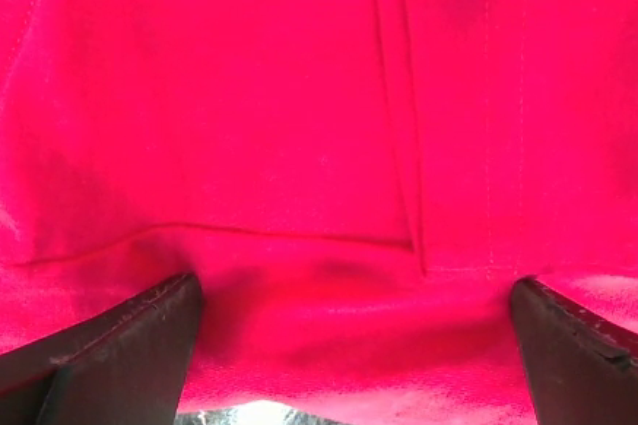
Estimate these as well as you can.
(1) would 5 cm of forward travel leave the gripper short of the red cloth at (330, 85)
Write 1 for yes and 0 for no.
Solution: 0
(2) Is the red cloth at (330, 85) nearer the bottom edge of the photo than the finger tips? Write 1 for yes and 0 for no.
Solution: 0
